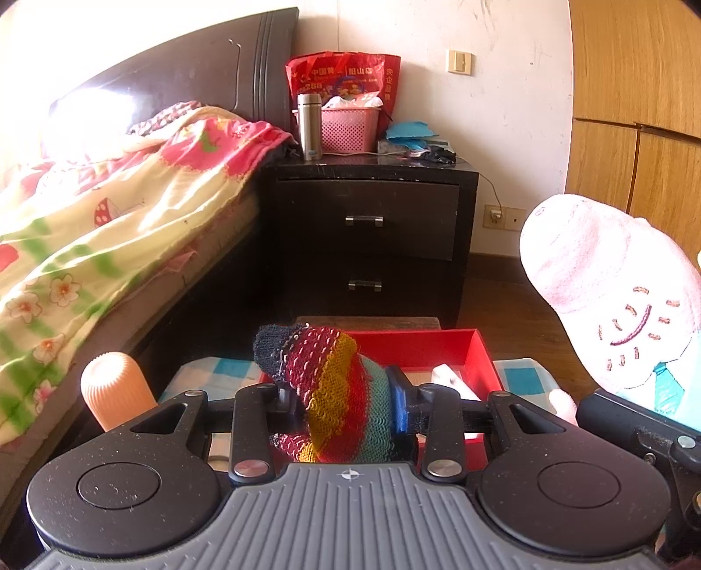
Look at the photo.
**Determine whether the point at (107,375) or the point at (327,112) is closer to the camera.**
the point at (107,375)

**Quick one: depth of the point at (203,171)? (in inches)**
about 26.6 inches

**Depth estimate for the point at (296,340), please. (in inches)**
about 4.5 inches

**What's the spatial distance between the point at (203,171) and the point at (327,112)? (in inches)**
about 15.2 inches

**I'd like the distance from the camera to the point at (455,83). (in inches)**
about 35.2 inches

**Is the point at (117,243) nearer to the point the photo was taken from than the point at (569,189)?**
yes

